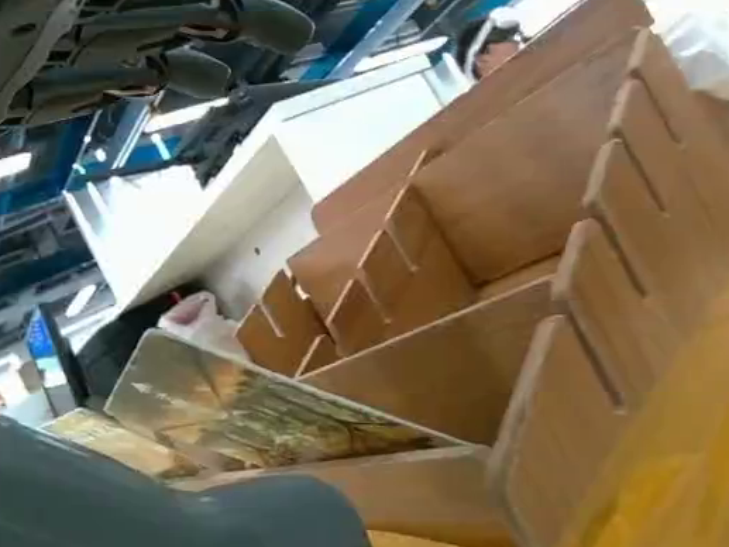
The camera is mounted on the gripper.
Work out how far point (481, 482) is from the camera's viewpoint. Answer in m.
Close to 0.098 m.
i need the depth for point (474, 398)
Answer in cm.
About 14.0 cm from the camera.
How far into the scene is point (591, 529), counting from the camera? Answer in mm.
Approximately 97 mm.
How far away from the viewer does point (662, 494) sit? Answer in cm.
It's about 10.8 cm away.
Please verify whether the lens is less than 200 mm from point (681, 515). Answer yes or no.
yes
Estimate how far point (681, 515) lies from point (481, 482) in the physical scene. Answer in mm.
I'd say 39 mm.
